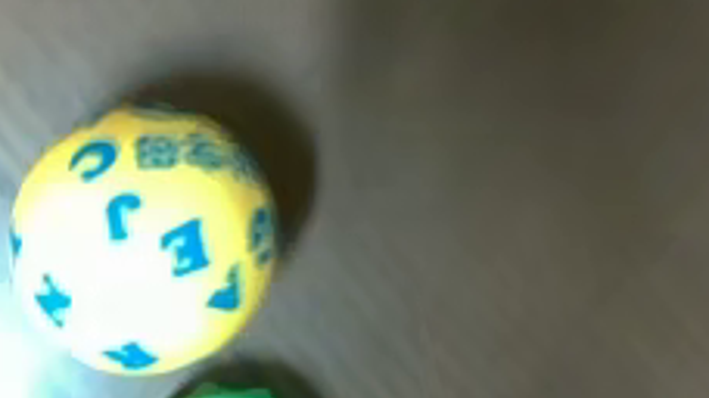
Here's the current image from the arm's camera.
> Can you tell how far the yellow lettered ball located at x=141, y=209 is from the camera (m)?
0.227
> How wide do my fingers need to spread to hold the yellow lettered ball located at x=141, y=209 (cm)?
6.2
